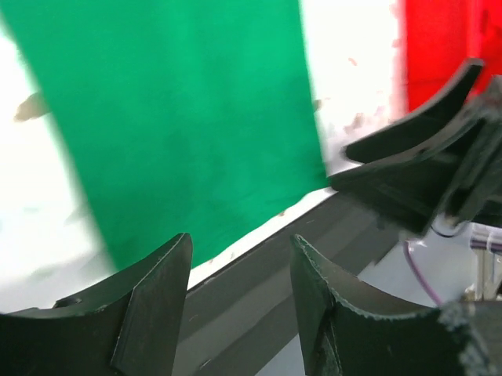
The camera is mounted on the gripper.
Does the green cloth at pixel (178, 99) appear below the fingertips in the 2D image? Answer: No.
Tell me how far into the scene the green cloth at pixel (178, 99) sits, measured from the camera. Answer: The distance from the camera to the green cloth is 19.6 cm.
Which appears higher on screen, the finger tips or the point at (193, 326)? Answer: The finger tips are higher in the picture.
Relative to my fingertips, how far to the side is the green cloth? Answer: Relative to the jaws, the side-to-side position of the green cloth is 4.1 cm left.
